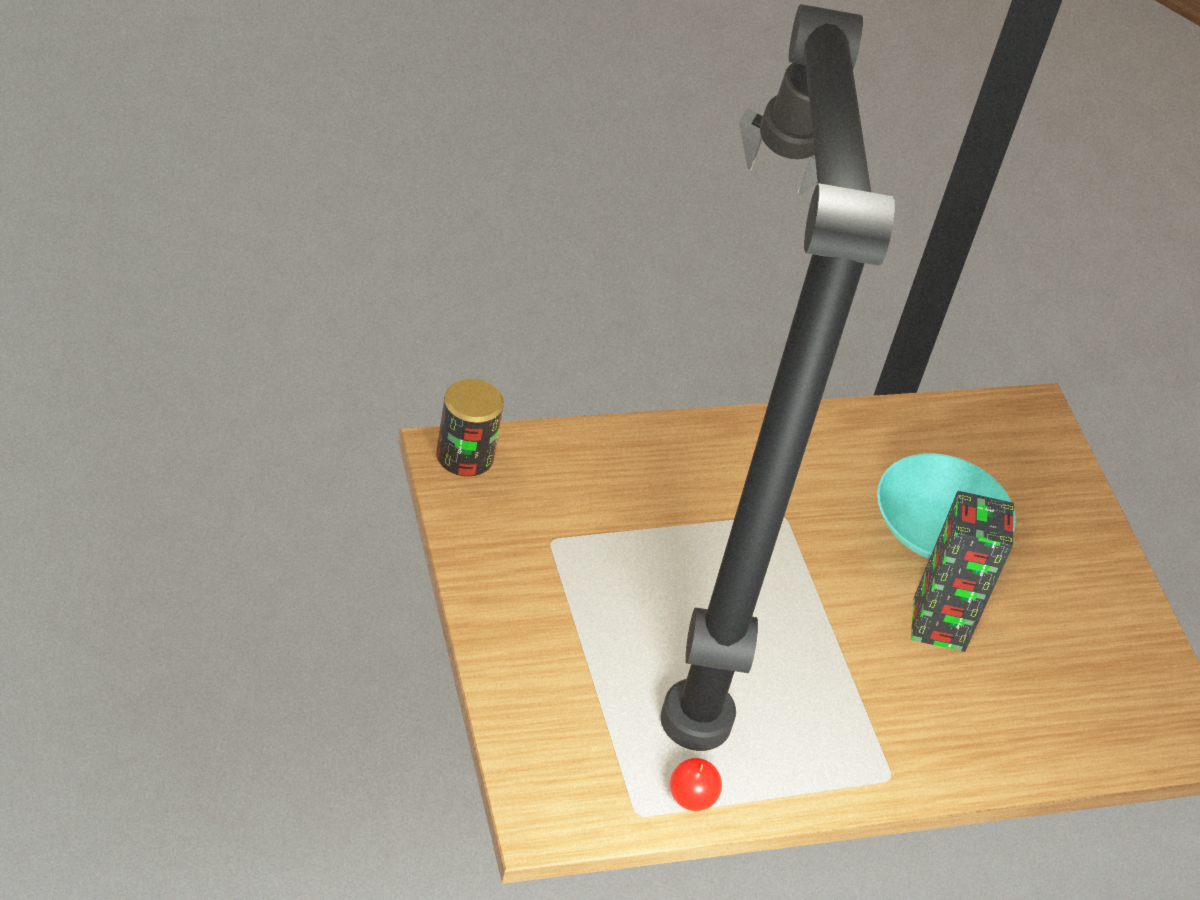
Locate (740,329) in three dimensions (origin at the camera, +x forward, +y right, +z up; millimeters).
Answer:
(4400, 282, 242)

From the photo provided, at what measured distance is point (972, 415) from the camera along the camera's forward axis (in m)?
2.982

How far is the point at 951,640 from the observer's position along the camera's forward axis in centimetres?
268.3

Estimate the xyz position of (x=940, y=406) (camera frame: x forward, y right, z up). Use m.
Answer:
(2.985, 0.464, 0.059)

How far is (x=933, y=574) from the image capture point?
2634mm

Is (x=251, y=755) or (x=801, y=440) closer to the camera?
(x=801, y=440)

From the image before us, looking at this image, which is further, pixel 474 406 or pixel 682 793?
pixel 474 406

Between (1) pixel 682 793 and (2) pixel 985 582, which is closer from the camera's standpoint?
(1) pixel 682 793

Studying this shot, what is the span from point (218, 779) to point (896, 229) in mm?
1988

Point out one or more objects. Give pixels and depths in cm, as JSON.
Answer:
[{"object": "can", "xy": [469, 427], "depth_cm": 269.4}]

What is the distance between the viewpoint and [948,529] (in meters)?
2.598

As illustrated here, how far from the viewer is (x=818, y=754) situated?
2.554 m

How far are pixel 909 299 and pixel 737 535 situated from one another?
5.713 feet

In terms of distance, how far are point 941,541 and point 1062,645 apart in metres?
0.235

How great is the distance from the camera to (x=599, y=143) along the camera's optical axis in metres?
4.730

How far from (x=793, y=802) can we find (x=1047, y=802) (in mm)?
307

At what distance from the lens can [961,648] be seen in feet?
8.829

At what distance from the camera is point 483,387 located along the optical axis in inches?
107.18
